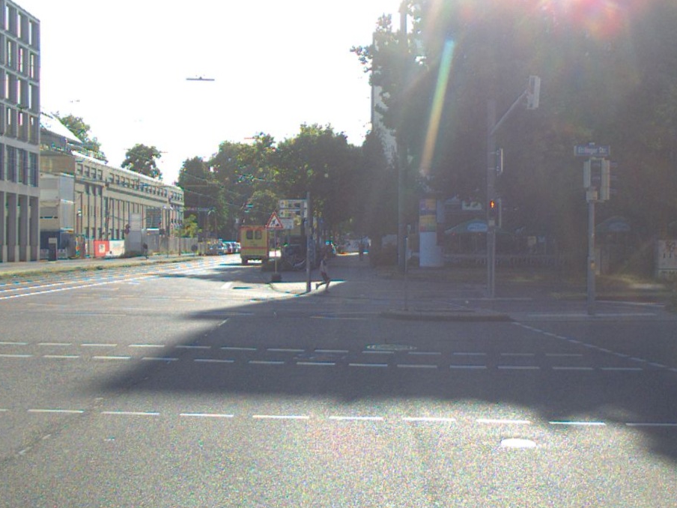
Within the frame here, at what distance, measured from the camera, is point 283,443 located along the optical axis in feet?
32.3

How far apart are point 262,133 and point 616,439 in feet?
229

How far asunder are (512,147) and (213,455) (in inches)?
1436

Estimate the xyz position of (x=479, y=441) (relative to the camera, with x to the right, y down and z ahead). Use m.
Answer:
(1.17, 1.49, 10.01)

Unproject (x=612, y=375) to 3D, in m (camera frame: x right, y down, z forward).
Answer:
(3.48, 1.48, 15.23)

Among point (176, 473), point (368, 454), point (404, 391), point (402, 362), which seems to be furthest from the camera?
point (402, 362)

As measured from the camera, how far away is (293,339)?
19805 mm

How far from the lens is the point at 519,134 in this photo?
4453 centimetres

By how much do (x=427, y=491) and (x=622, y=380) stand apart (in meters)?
7.40

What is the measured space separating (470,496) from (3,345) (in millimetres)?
12207

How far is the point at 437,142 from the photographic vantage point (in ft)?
165

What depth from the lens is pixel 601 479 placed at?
8384 mm

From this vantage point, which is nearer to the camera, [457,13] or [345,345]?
[345,345]

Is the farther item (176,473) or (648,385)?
(648,385)

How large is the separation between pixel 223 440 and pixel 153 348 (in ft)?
27.4

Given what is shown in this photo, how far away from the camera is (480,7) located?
150 ft

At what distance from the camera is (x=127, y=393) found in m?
12.8

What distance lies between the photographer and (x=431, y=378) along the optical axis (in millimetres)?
14782

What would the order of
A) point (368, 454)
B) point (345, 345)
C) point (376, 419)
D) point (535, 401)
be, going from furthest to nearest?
point (345, 345)
point (535, 401)
point (376, 419)
point (368, 454)

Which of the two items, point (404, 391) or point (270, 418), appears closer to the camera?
point (270, 418)

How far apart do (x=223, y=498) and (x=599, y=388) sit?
7.38 m

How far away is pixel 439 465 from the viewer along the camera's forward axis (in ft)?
29.1

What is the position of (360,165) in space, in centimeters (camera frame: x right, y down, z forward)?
(145, -543, 7814)
